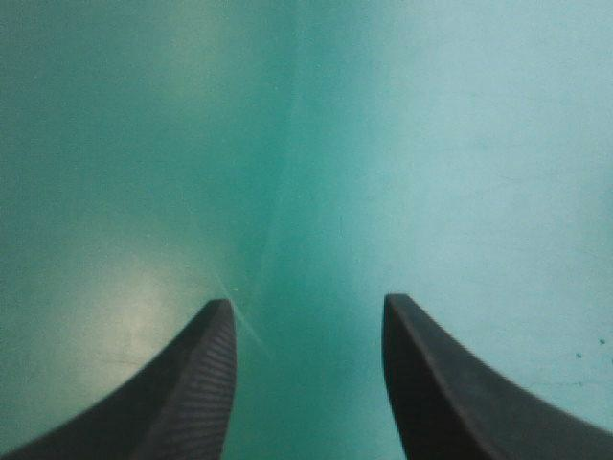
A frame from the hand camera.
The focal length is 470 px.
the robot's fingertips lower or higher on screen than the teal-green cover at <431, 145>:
lower
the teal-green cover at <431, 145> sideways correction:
right 6.9 centimetres
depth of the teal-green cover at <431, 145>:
25.6 centimetres
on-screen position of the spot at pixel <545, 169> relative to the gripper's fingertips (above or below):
above
